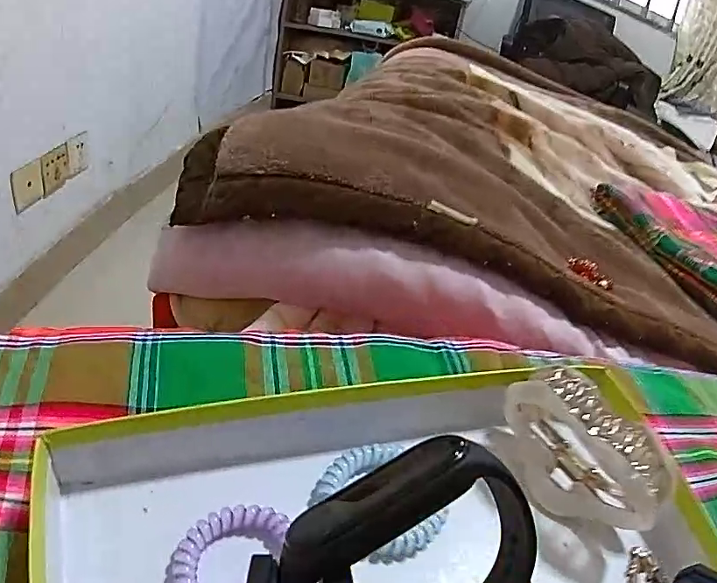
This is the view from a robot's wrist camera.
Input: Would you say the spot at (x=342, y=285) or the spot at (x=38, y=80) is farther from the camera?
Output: spot at (x=38, y=80)
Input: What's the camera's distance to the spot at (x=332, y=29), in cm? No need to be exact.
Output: 205
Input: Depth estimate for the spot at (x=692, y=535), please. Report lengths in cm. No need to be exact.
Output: 21
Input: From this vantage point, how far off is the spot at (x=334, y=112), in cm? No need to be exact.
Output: 53
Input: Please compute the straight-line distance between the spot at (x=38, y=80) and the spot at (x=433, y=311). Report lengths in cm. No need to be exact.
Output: 92
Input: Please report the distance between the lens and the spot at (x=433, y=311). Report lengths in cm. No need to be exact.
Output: 40
